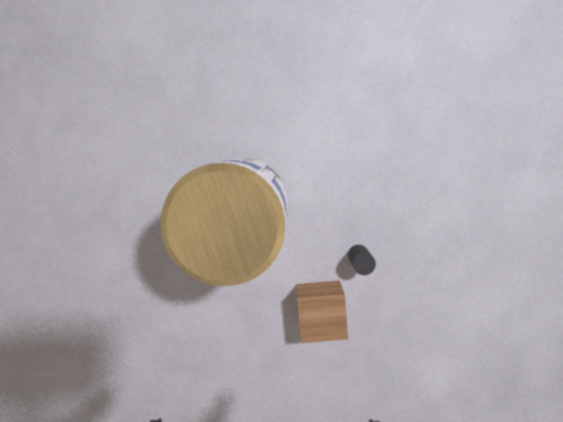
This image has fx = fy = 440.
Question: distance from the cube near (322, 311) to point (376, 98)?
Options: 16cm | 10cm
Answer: 16cm

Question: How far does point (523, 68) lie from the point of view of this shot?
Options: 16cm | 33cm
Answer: 33cm

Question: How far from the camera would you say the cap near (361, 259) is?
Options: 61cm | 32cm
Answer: 32cm

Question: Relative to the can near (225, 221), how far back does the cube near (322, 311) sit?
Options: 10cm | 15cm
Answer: 10cm

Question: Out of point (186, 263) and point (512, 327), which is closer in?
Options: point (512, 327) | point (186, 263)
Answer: point (186, 263)

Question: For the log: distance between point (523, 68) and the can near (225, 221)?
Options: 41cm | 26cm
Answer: 26cm

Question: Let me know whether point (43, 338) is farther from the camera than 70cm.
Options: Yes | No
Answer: No

